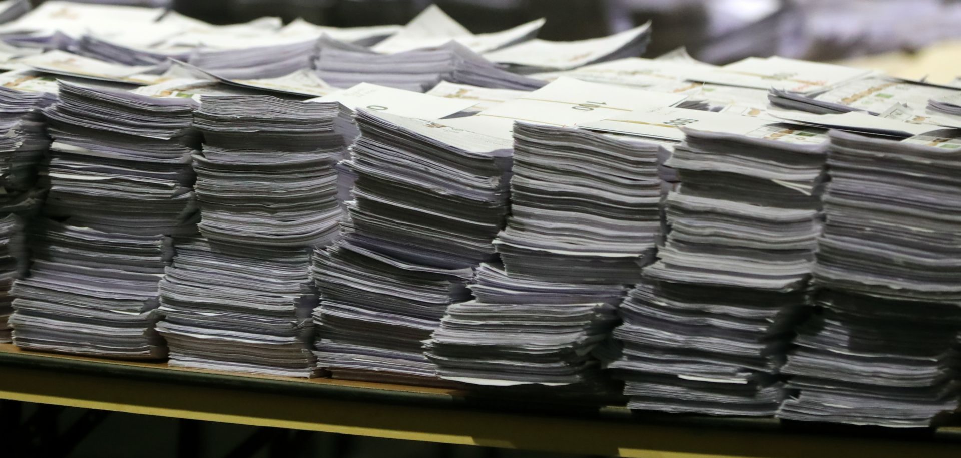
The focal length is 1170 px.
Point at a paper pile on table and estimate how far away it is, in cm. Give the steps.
Pixel: (727, 272)
Edge pixels: (680, 411), (773, 125)
Apparent span = sqrt((773 - 680)**2 + (411 - 125)**2) = 301 px
True span ~ 24.0 cm
Distance = focal length * true span / apparent span = 1170 * 24.0 / 301 = 93.3 cm
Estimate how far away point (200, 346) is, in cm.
105.5
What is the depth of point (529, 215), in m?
0.97
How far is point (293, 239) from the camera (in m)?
1.02
